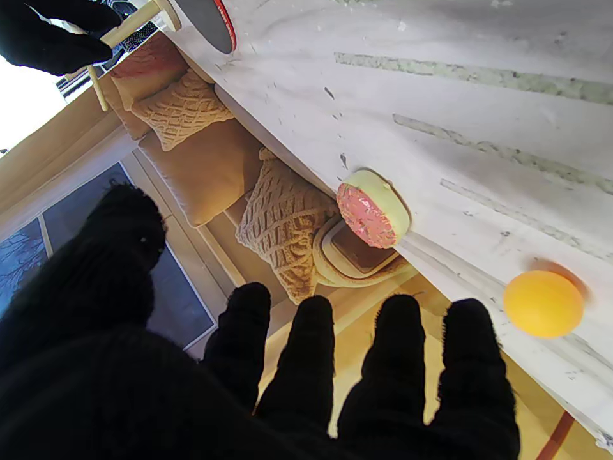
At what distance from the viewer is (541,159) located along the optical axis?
0.563 ft

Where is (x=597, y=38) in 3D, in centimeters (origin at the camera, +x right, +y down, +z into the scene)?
(9.3, -6.2, 12.1)

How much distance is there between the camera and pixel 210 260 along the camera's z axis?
23.09 inches

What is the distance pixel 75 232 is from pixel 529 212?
77.0 cm

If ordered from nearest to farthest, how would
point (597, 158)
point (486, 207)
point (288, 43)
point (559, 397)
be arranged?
point (597, 158), point (486, 207), point (288, 43), point (559, 397)

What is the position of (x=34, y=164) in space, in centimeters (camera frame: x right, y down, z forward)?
(-68.5, -16.6, 81.2)

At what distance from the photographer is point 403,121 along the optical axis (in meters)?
0.238

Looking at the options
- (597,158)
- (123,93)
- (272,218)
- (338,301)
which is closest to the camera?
(597,158)

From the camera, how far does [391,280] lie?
52.8 centimetres

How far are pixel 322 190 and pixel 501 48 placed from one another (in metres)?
0.469

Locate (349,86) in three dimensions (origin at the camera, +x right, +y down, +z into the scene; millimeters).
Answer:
(31, -105, 260)

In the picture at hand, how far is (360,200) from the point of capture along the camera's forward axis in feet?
1.087

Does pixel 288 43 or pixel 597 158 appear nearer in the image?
pixel 597 158

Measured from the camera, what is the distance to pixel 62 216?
712mm

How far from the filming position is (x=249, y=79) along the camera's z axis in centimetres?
45.0

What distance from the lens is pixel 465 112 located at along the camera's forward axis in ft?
0.619

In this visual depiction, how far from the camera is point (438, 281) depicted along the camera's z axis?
403 millimetres

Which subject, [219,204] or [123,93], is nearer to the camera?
[219,204]

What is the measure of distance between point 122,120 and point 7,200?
346 mm

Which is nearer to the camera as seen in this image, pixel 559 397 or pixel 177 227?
pixel 559 397

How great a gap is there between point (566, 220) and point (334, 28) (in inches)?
6.74

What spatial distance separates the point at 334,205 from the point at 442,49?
43.6 centimetres

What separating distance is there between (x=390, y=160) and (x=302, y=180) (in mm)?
361
